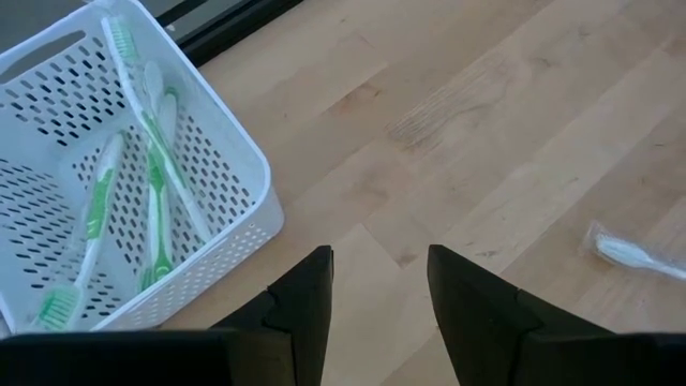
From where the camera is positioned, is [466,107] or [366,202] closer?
[366,202]

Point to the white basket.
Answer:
(230,139)

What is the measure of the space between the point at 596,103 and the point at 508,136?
0.082 m

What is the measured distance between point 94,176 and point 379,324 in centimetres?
22.5

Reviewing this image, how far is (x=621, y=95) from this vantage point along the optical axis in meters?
0.287

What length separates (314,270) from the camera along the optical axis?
0.085 meters

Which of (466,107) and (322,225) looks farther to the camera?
(466,107)

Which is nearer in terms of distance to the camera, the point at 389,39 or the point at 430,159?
the point at 430,159

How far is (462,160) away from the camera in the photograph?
275 mm

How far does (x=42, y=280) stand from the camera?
0.195m

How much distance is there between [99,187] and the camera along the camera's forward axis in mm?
233

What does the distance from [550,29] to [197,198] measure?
0.341 m

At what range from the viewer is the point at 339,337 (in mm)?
238

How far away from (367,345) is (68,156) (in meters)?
0.285

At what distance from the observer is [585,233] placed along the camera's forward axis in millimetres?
252

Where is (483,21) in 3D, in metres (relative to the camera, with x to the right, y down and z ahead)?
(0.127, -0.161, 0.318)

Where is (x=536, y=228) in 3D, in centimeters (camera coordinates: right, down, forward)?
(14.1, 2.4, 25.5)

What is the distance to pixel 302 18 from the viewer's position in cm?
32.8
